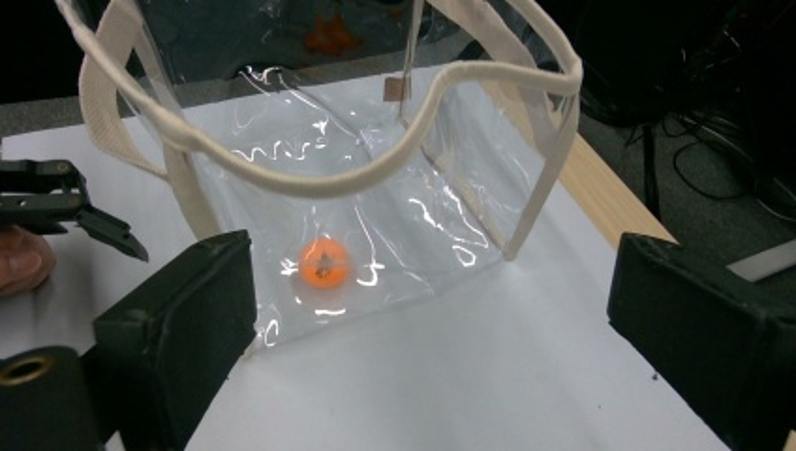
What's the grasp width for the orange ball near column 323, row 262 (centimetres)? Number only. 4
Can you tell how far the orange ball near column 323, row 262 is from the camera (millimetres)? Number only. 314
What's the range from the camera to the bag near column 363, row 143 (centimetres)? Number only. 42
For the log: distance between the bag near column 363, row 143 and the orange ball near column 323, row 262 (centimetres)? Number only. 16
